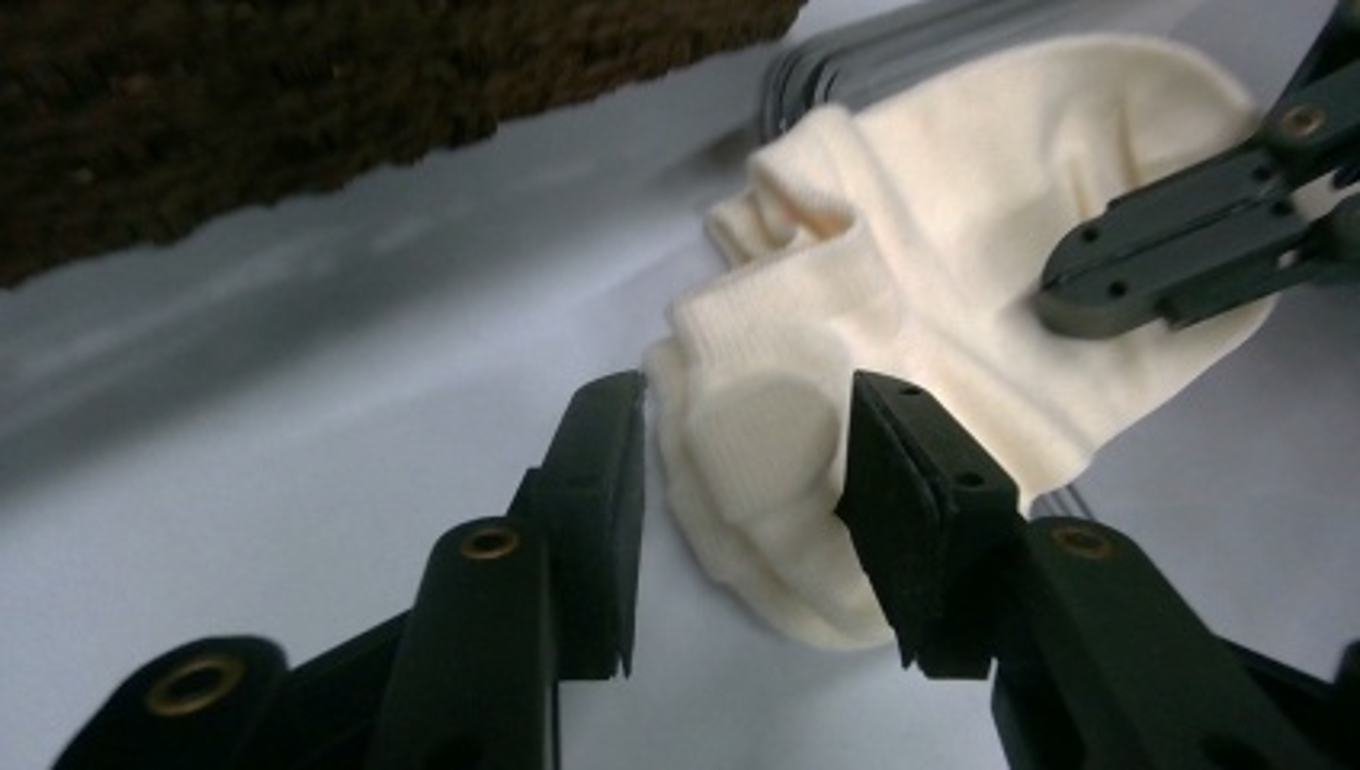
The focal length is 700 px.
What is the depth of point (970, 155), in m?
0.14
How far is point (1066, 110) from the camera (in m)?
0.14
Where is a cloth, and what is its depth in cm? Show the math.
Position in the image: (893, 226)
Endpoints: (676, 518), (1214, 66)
Size in pixels = √((1214 - 676)² + (518 - 66)²) = 703 px
Real size ≈ 11.9 cm
Depth = focal length · real size / size in pixels = 700 · 11.9 / 703 = 11.8 cm
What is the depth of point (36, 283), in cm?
10.6
